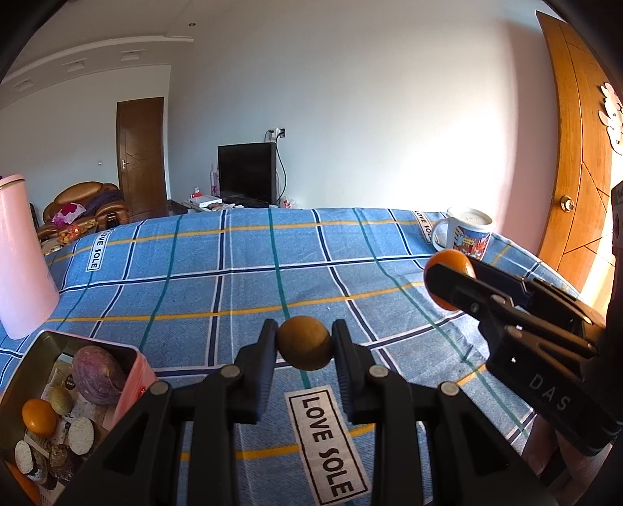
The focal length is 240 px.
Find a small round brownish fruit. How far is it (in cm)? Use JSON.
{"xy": [304, 342], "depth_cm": 10.5}
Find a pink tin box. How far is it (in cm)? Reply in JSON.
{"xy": [132, 389], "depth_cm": 10.9}
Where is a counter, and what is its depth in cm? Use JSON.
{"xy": [249, 280], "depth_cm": 30.8}
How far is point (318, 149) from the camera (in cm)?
139.7
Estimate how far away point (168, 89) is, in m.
2.793
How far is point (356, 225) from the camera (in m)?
0.405
